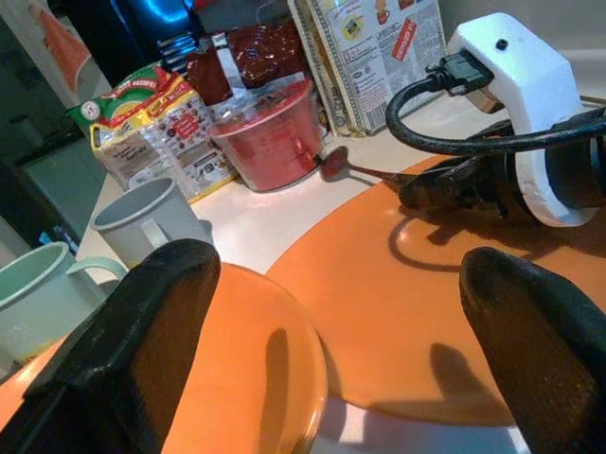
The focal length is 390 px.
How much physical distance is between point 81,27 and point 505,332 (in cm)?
62.3

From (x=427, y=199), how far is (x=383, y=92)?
9.33 inches

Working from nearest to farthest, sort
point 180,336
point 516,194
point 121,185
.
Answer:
point 180,336, point 516,194, point 121,185

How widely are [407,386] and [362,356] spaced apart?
29 millimetres

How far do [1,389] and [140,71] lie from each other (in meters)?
0.441

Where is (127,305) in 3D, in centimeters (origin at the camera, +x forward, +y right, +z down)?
(6.7, -3.1, 1.4)

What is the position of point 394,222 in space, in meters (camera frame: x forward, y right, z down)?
(0.281, 0.064, -0.004)

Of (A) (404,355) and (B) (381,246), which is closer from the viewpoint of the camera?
(A) (404,355)

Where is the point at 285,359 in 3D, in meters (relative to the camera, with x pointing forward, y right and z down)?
(0.164, -0.009, 0.056)

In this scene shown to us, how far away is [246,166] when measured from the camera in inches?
16.69

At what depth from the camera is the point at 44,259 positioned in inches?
12.39

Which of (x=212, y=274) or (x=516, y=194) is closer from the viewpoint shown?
(x=212, y=274)

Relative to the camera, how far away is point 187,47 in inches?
21.04

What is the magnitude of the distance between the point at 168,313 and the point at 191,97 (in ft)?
1.443

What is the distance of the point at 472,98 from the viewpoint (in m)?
0.195

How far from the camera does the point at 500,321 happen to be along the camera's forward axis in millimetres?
81

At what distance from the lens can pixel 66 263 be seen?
0.958 feet

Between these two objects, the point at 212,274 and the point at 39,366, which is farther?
the point at 39,366

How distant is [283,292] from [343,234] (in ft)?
0.368

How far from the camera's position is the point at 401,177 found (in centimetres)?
31.5

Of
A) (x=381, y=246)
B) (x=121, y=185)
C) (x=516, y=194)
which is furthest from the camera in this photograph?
(x=121, y=185)

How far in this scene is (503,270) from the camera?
8.1 cm

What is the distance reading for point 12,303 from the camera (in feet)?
0.857
